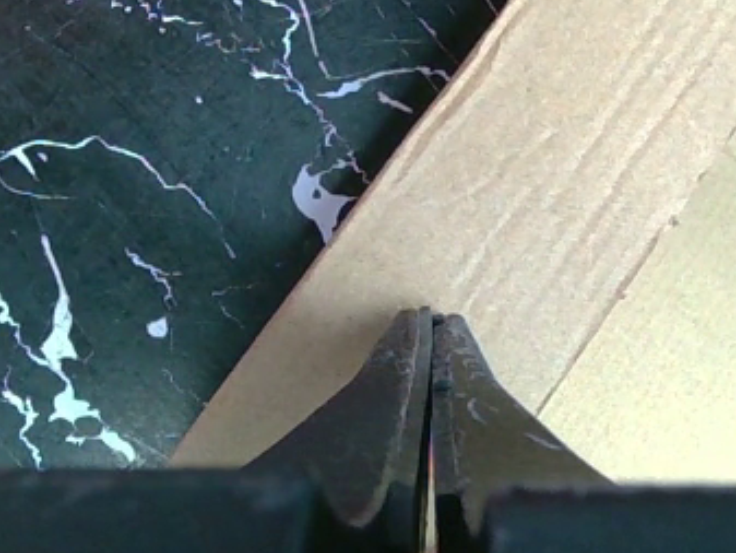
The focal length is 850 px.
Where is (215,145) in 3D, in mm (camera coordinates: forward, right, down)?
(240, -42, -37)

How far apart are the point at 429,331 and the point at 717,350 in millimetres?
152

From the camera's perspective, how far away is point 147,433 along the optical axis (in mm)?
241

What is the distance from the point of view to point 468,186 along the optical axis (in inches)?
6.09

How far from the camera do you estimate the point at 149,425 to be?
24.1cm

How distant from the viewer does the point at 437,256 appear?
0.506 feet

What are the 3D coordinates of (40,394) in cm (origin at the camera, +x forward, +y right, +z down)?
(23.8, -8.7, 3.1)

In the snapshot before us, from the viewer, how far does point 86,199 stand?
23.8 centimetres

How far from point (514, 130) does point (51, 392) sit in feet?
0.494

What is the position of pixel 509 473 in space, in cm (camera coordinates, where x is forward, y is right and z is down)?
(8.0, 1.3, 1.8)

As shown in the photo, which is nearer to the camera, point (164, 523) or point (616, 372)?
point (164, 523)

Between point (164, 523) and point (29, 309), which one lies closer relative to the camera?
point (164, 523)

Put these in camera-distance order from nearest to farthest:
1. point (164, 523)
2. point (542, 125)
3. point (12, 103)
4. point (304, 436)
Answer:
point (164, 523) → point (304, 436) → point (542, 125) → point (12, 103)

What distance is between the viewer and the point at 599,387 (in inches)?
9.77

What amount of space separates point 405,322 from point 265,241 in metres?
0.114

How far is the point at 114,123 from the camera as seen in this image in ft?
0.780

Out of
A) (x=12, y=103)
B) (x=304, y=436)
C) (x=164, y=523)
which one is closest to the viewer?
(x=164, y=523)

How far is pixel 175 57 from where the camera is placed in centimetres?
23.9

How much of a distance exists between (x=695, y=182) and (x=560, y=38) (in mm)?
37

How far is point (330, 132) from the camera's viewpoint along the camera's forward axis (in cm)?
24.3

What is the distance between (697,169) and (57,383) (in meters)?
0.174
